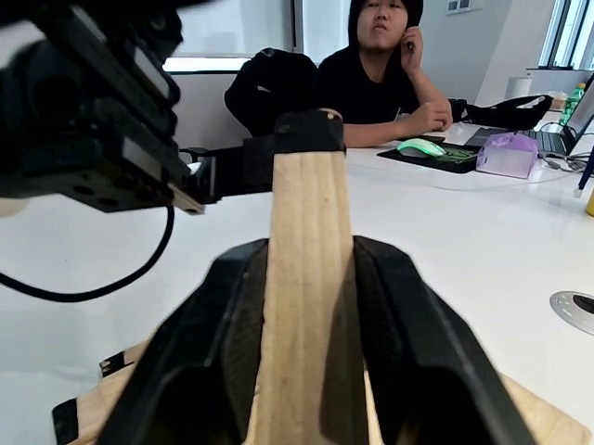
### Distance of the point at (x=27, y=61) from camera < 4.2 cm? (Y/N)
N.

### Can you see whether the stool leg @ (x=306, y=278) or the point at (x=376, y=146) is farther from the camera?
point at (x=376, y=146)

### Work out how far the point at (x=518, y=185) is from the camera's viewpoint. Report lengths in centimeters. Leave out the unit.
54.2

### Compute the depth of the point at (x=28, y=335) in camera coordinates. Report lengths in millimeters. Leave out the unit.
233

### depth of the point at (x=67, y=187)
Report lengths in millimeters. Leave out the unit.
95

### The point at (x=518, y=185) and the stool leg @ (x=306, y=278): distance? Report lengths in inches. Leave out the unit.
24.6

